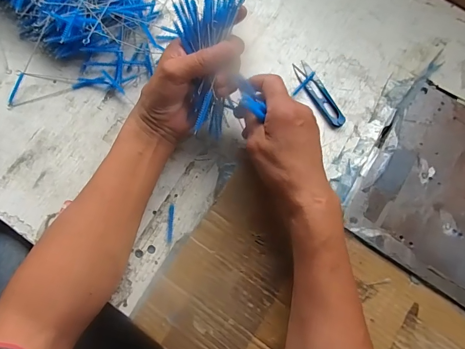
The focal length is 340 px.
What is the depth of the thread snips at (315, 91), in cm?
44.2
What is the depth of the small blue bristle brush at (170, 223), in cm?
39.0
